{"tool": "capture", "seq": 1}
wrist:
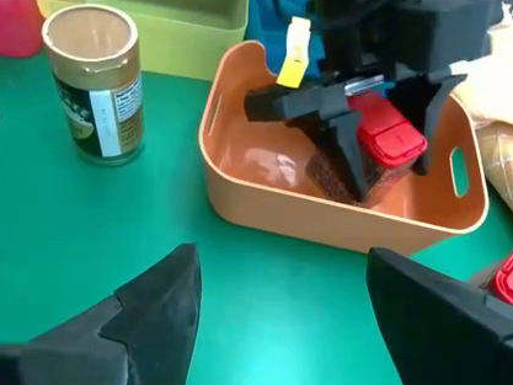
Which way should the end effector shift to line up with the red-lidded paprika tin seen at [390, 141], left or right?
right

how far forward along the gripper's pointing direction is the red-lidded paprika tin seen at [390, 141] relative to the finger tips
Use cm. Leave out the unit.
18.2

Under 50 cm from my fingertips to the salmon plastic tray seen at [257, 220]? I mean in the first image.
Yes

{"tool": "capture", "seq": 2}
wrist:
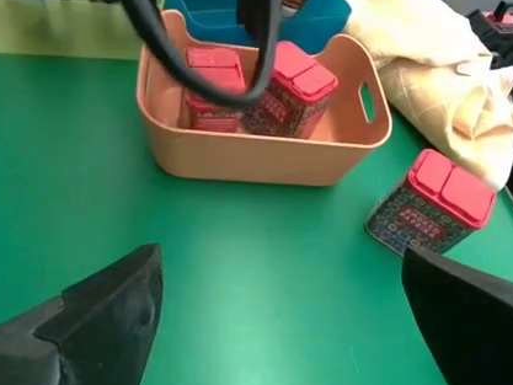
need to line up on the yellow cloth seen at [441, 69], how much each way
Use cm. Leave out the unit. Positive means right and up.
[20.0, 3.1]

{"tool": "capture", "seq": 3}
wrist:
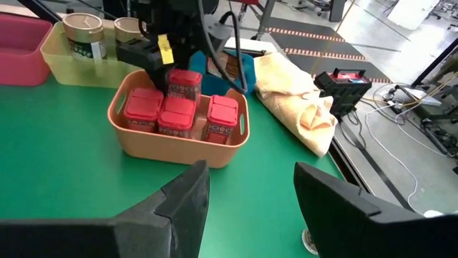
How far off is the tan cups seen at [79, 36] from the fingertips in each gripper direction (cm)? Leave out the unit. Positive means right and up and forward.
[-26.6, 6.9, 31.3]

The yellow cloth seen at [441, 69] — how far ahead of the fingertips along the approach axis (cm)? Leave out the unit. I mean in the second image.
36.1

